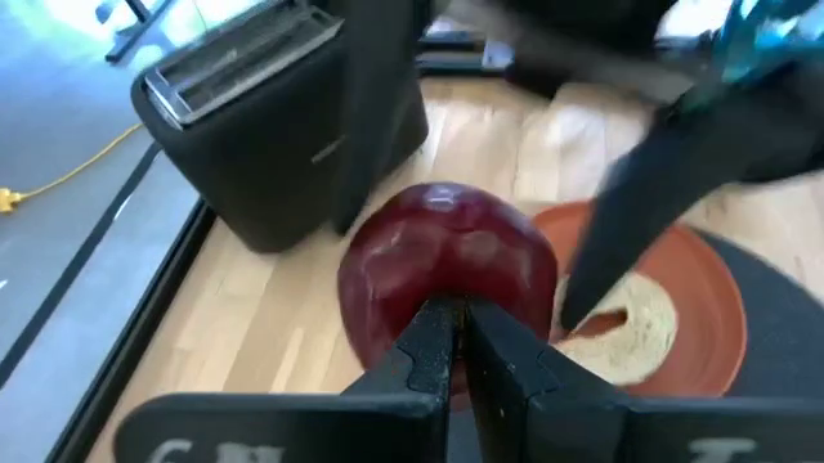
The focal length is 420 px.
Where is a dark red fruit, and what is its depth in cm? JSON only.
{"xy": [447, 242], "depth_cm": 10.9}
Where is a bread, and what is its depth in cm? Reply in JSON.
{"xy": [622, 354], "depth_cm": 32.0}
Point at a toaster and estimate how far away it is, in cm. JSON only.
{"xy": [238, 98], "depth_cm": 32.2}
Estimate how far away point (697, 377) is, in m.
0.309
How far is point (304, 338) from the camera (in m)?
0.397
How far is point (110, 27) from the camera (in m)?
2.546
